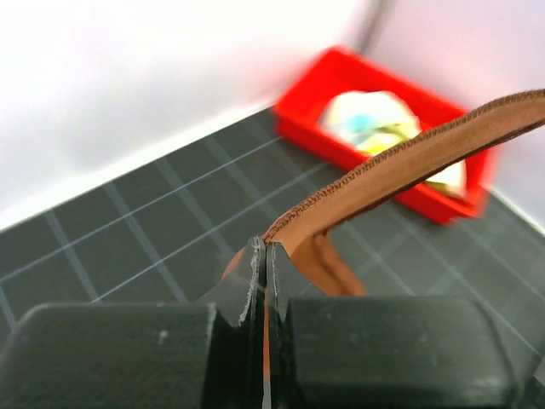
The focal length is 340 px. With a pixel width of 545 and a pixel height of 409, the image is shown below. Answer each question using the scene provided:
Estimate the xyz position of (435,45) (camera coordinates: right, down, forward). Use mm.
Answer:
(371, -368, 757)

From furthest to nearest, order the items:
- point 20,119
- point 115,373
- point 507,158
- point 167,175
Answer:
point 507,158, point 167,175, point 20,119, point 115,373

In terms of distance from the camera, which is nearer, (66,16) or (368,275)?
(66,16)

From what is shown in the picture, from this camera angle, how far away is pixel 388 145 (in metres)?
0.713

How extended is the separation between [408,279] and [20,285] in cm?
63.4

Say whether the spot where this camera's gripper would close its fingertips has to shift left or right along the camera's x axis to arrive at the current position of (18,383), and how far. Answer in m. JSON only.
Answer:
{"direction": "left", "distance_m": 0.019}

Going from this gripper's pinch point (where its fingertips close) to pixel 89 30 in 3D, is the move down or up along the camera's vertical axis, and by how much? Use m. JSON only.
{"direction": "up", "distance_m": 0.246}

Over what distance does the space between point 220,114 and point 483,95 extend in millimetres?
584

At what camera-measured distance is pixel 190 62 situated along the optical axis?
570 mm

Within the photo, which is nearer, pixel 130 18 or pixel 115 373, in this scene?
pixel 115 373

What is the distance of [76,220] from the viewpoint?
56.9 centimetres

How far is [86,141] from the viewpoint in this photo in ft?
1.772

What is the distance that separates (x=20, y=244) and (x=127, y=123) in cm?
26.0

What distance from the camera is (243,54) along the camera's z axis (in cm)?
64.0

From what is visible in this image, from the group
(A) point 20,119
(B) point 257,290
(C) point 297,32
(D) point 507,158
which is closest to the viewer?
(B) point 257,290

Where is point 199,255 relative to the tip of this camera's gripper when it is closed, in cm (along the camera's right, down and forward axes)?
(-12.2, 6.5, 41.9)

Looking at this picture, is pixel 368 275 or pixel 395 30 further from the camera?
pixel 395 30

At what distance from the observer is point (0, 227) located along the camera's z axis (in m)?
0.538

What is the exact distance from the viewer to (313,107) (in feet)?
2.634

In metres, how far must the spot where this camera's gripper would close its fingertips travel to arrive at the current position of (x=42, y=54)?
0.437

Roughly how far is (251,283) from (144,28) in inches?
19.76

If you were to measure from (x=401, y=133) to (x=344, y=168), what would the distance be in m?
0.157

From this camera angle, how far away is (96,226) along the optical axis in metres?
0.569

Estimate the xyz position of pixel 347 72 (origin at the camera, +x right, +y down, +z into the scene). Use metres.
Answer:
(0.183, -0.334, 0.829)

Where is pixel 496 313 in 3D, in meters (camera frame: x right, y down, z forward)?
(0.393, 0.190, 0.583)

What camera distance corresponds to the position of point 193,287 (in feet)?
1.764

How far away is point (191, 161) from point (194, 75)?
0.165m
